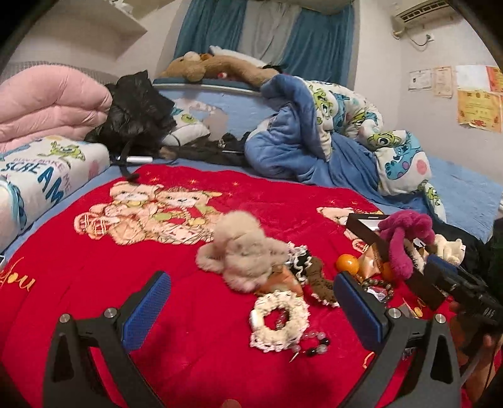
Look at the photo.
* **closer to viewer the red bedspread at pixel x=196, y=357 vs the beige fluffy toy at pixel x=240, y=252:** the red bedspread
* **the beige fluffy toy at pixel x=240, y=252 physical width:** 0.078 meters
